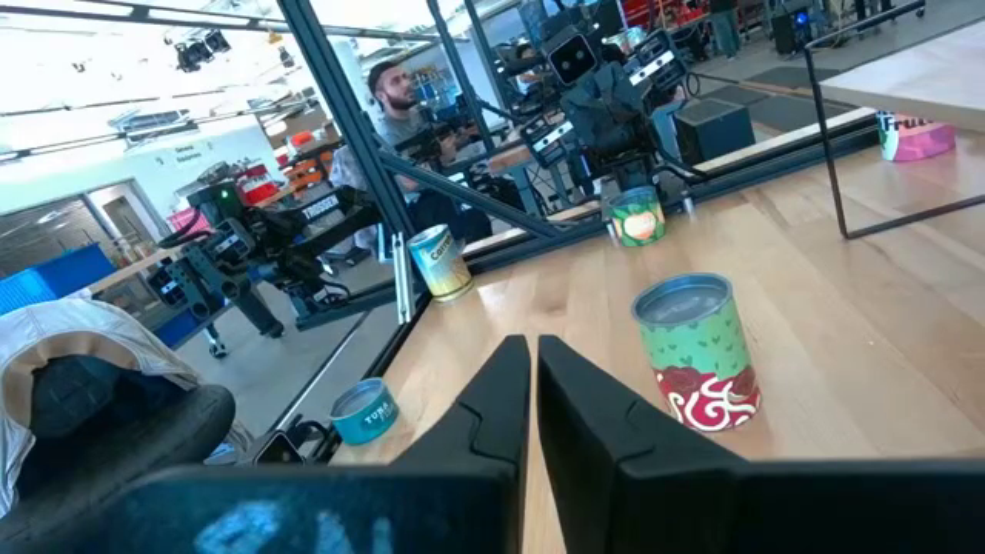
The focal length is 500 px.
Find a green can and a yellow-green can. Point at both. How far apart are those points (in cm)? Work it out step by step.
Green can: pixel (685, 313), depth ~ 31.2 cm
Yellow-green can: pixel (436, 251), depth ~ 72.9 cm
Gap across the image ~ 21.0 cm
Depth gap = 72.9 - 31.2 = 41.7 cm
Straight-line distance = sqrt(gap across the image**2 + depth gap**2) = sqrt(21.0**2 + 41.7**2) = 46.7 cm
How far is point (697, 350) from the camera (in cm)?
30.0
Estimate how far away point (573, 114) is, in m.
0.539
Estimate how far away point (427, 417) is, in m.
0.478
